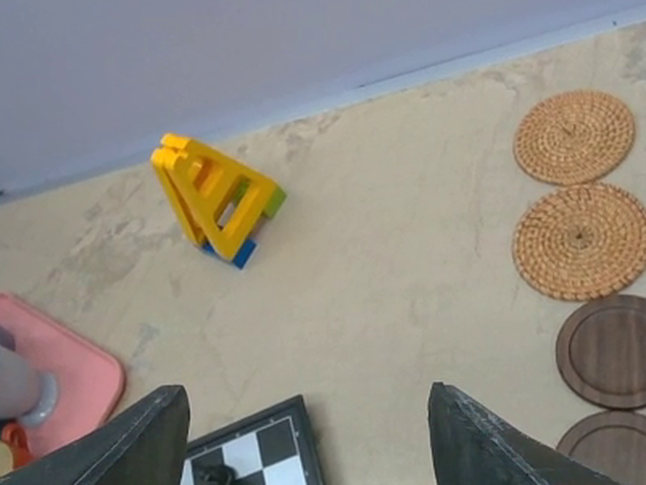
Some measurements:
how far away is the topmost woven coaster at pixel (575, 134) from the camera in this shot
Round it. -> 56 centimeters, roughly.
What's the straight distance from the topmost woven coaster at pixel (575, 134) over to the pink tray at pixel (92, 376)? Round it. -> Approximately 55 centimeters.
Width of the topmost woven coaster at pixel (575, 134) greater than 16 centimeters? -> No.
